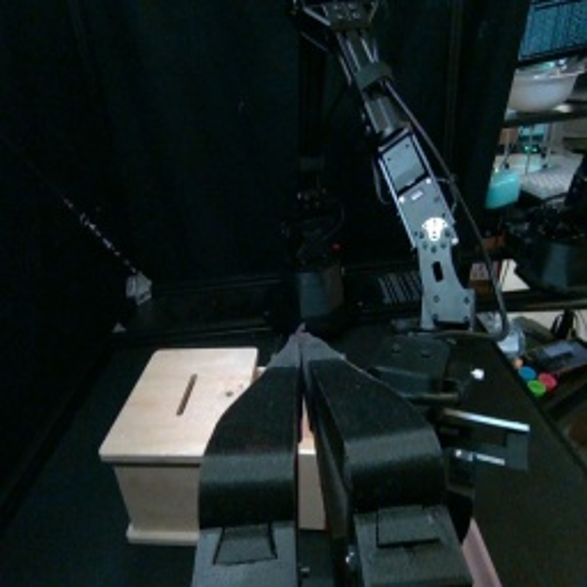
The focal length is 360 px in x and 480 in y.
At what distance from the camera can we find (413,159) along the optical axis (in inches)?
16.17

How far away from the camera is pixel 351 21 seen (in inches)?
18.56

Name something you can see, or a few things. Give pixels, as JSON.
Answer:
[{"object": "box", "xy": [196, 425]}]

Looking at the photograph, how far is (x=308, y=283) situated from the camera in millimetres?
647
